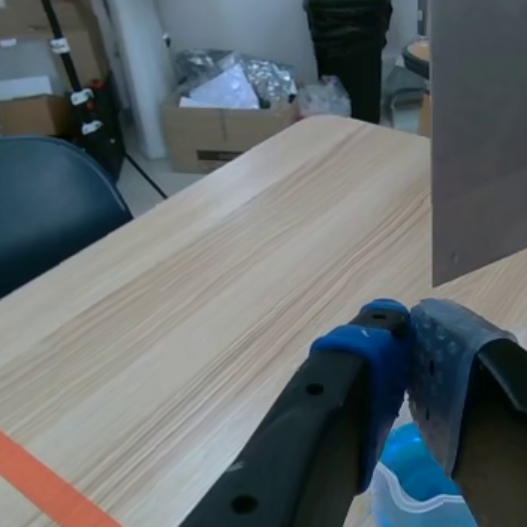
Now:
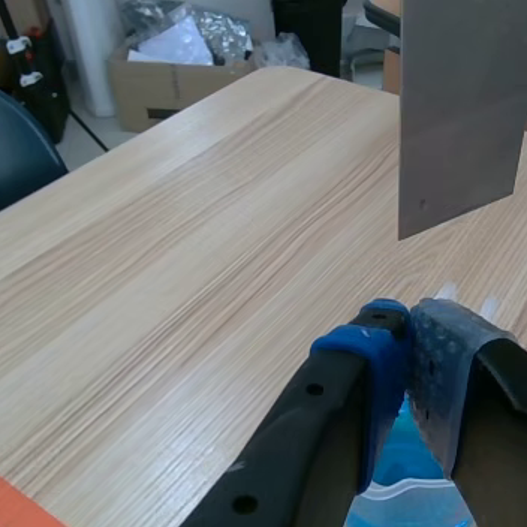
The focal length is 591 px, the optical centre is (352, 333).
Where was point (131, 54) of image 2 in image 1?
[182, 100]
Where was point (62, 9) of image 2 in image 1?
[120, 62]
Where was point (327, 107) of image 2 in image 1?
[368, 152]
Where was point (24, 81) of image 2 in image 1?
[86, 129]
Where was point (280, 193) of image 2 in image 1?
[325, 235]
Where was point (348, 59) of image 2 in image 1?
[388, 98]
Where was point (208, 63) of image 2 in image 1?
[255, 107]
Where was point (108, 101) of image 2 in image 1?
[161, 144]
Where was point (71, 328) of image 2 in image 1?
[138, 360]
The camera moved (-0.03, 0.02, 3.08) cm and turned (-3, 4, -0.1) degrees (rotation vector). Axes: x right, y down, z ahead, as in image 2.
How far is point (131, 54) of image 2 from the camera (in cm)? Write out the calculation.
Same point in image 1: (182, 100)
Lens distortion: small
Without the rotation = (182, 100) rotated by (3, -4, 0.1) degrees = (132, 57)
Shift in y = 57 - 54 = 3 px, too small to triangulate
Depth by eye: about 201.1 cm
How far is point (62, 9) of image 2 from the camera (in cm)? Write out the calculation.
Same point in image 1: (120, 62)
Lens distortion: too large to triangulate
Depth by eye: about 211.2 cm
